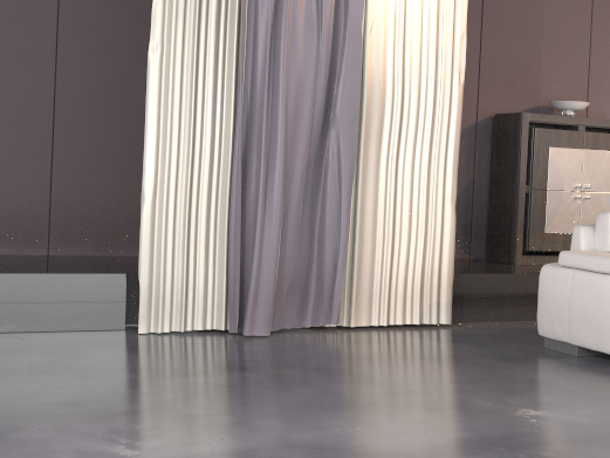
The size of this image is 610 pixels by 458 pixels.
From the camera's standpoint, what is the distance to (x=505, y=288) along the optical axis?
6496 mm

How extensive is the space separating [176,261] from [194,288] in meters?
0.18

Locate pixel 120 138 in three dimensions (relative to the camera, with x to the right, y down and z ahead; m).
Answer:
(-1.14, -0.56, 6.50)

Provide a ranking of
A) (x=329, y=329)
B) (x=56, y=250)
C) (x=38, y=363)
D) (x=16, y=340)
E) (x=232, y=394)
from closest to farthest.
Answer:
(x=232, y=394) → (x=38, y=363) → (x=16, y=340) → (x=329, y=329) → (x=56, y=250)

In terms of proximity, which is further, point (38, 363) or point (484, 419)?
point (38, 363)

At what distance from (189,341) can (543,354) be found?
5.95ft

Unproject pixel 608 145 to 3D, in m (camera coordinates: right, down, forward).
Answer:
(2.23, -0.61, 7.48)

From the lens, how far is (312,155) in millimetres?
5658

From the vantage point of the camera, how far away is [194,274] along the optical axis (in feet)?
18.2

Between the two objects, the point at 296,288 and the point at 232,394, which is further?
the point at 296,288

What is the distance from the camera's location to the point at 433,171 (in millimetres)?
6072

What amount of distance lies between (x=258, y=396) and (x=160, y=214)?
166cm

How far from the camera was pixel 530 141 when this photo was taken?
726 centimetres

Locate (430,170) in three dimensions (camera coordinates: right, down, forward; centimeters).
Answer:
(74, -34, 607)

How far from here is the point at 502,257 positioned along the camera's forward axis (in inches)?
291

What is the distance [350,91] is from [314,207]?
2.20ft

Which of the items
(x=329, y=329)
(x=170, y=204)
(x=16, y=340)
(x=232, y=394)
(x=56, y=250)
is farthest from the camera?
(x=56, y=250)

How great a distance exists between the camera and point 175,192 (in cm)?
546

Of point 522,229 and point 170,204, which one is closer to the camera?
point 170,204

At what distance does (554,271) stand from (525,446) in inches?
83.8

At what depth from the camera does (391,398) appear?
4.11 meters

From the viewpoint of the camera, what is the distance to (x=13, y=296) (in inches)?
210

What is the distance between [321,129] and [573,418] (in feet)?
7.89
